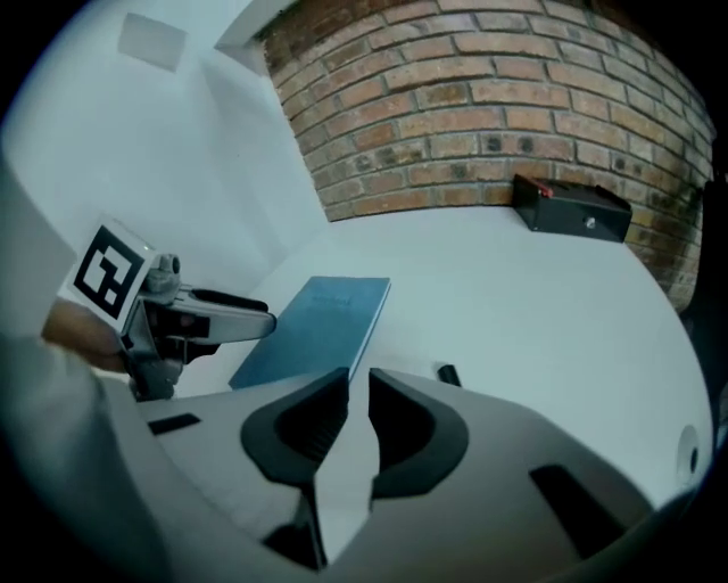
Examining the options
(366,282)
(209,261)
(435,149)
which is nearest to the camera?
(366,282)

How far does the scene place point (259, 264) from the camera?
1.286 ft

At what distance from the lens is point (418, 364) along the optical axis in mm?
147

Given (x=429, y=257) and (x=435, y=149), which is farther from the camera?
(x=435, y=149)

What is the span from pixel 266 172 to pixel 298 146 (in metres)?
0.153

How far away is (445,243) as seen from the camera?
280 millimetres

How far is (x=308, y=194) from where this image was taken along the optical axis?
1.618 ft

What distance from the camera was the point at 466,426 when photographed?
4.6cm

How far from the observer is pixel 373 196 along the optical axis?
18.12 inches

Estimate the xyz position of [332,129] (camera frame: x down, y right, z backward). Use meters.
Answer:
(-0.421, -0.082, -0.362)

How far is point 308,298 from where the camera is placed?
0.838 ft

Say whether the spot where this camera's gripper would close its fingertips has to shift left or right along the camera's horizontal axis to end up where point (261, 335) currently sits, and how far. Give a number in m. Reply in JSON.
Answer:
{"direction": "left", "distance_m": 0.092}

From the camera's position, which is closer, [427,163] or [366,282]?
[366,282]

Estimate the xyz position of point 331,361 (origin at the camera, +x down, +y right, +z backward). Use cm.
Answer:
(7.6, -3.2, -16.3)

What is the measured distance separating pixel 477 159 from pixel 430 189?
134 millimetres

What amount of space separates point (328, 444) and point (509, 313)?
0.199 metres

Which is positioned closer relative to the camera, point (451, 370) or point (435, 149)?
point (451, 370)

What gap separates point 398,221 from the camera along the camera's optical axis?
410mm

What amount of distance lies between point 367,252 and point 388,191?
22.7 centimetres

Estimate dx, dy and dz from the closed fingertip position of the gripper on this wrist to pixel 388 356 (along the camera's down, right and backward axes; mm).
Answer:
(17, 32, -55)

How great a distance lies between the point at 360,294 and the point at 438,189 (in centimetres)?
35.5

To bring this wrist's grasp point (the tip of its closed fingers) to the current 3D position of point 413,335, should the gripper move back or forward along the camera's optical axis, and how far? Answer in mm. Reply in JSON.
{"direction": "forward", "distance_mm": 65}

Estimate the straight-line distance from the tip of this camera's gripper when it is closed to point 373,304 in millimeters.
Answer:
107

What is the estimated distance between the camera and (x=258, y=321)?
146mm

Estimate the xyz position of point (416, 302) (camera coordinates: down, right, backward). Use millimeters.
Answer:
(19, 65, -203)

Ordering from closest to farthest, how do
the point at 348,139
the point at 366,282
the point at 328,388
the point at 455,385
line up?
the point at 328,388, the point at 455,385, the point at 366,282, the point at 348,139

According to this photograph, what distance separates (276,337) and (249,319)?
8.3cm
